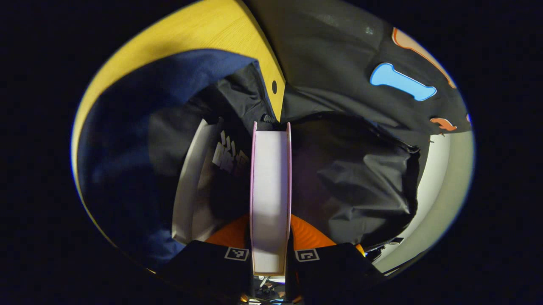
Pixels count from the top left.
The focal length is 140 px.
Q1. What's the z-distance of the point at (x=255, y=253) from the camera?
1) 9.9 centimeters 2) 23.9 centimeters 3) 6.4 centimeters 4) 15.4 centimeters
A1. 1

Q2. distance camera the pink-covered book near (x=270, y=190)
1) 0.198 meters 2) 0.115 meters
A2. 2

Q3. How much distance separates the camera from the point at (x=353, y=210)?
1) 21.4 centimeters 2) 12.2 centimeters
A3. 2

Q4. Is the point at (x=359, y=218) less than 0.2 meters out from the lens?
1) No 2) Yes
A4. 2

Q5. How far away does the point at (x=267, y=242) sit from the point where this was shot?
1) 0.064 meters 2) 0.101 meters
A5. 2

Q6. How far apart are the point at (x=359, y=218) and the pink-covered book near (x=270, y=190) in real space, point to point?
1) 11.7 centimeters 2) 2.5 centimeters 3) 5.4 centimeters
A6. 1

